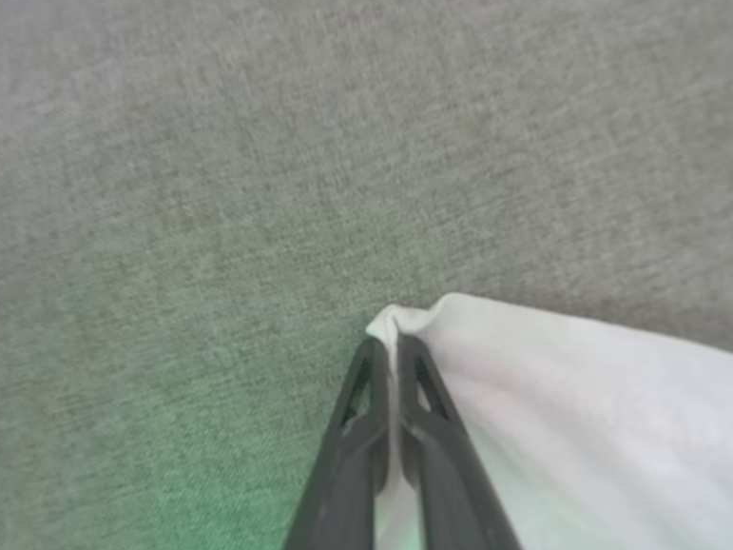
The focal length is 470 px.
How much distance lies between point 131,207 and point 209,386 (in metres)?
0.042

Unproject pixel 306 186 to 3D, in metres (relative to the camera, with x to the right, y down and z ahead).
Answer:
(-0.012, -0.019, 0.098)

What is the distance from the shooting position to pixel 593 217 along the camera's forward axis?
0.094 m

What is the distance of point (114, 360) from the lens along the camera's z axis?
0.342 ft

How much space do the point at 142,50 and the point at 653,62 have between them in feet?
0.346

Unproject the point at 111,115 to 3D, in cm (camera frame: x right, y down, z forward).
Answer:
(-5.4, -3.4, 10.0)

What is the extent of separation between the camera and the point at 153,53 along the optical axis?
0.099 metres

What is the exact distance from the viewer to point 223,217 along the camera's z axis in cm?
10.0

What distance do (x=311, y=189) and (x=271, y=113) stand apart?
18 mm

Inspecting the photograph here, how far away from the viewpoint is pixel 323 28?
95 mm

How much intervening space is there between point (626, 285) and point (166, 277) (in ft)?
0.321

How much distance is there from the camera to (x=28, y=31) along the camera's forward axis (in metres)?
0.101

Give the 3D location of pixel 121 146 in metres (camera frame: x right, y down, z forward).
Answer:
(-0.052, -0.027, 0.101)

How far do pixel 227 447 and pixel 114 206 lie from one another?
5.8 cm

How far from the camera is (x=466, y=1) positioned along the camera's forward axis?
0.092 m

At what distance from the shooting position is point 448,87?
0.094 meters

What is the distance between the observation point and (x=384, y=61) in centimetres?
9.5

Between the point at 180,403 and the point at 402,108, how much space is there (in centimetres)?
7.9
